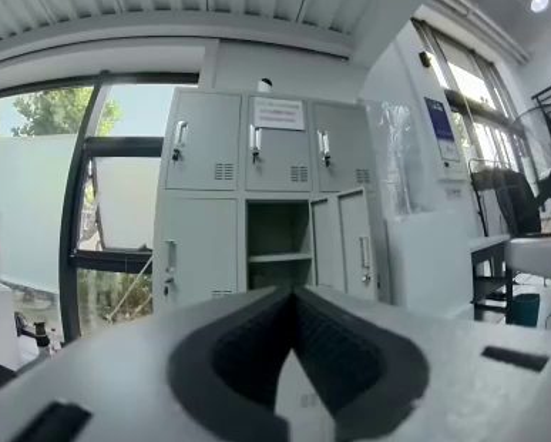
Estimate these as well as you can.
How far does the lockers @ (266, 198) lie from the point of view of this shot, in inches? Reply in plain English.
The estimated depth of the lockers @ (266, 198) from the camera is 30.9 in.
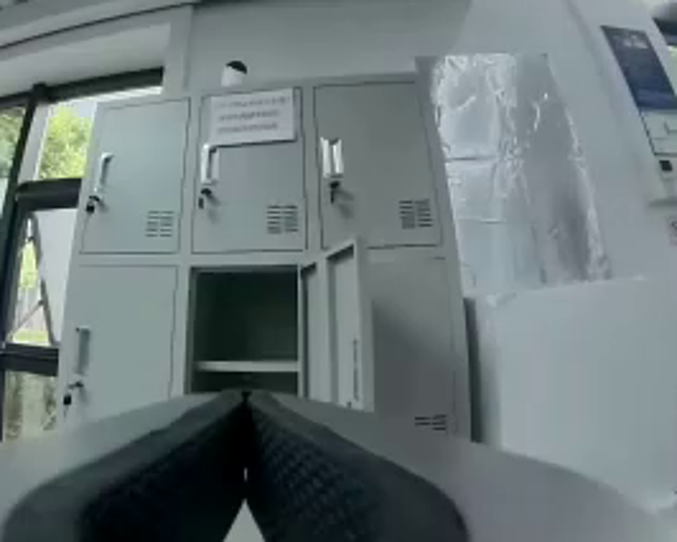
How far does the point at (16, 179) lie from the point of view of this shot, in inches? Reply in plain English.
The estimated depth of the point at (16, 179) from the camera is 58.6 in.
